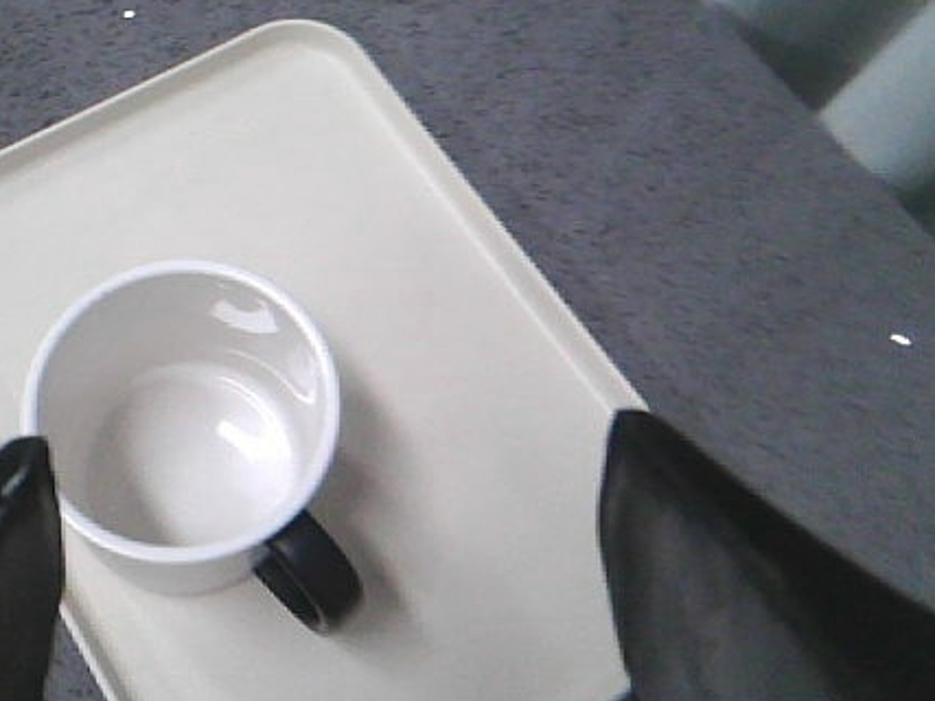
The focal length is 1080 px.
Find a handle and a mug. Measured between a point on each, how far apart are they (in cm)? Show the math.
Handle: at (307, 570), depth ≈ 31.5 cm
Mug: at (180, 395), depth ≈ 41.2 cm
Gap in the image plane ≈ 6.0 cm
Depth gap = 41.2 − 31.5 = 9.7 cm
Total distance = √(gap in the image plane² + depth gap²) = √(6.0² + 9.7²) = 11.4 cm
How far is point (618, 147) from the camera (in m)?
0.480
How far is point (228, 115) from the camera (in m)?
0.472
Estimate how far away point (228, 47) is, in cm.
47.3
